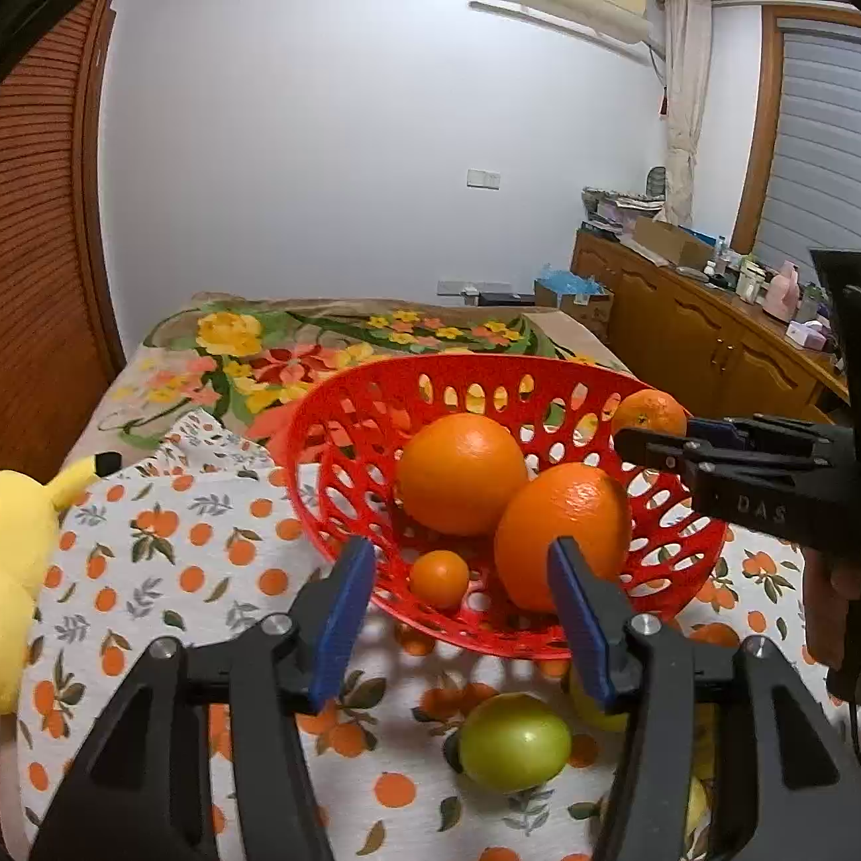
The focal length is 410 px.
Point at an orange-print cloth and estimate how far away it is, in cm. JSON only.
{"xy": [156, 563], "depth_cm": 21.7}
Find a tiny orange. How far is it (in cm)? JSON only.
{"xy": [440, 578], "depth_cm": 20.8}
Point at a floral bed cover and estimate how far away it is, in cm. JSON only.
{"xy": [235, 345], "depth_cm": 96.4}
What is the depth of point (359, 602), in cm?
9.6
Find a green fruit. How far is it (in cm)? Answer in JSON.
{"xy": [513, 741], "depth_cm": 13.5}
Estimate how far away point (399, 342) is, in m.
1.112
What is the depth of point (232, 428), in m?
0.734
